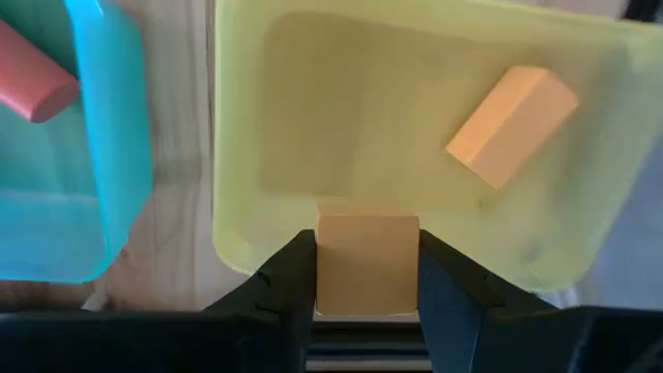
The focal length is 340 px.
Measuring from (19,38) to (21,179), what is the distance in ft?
0.28

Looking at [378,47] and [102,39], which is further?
[378,47]

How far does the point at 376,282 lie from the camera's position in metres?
0.09

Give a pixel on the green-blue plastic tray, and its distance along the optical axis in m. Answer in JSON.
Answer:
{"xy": [114, 165], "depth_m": 0.140}

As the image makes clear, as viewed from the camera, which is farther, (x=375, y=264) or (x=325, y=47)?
(x=325, y=47)

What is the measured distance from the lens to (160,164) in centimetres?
20.0

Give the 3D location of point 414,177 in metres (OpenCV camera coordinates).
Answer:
(0.052, -0.008, 0.216)

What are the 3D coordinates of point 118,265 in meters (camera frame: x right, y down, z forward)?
(-0.145, 0.051, 0.224)

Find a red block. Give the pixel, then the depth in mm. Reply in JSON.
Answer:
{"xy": [30, 85], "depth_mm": 152}

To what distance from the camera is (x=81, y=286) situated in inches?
8.96

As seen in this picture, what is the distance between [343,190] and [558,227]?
0.13 m

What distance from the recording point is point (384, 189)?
0.22 metres

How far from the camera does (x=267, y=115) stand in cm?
19.4

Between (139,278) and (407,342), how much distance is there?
20.0cm

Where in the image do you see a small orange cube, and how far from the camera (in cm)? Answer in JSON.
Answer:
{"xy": [367, 258], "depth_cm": 9.3}

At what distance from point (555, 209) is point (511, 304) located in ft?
0.56

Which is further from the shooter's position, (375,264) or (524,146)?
(524,146)

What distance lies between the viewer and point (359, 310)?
0.310ft

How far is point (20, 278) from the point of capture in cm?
14.6

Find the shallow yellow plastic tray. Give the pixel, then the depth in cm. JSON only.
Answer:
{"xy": [246, 155], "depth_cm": 20.4}

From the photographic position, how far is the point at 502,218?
0.23 m
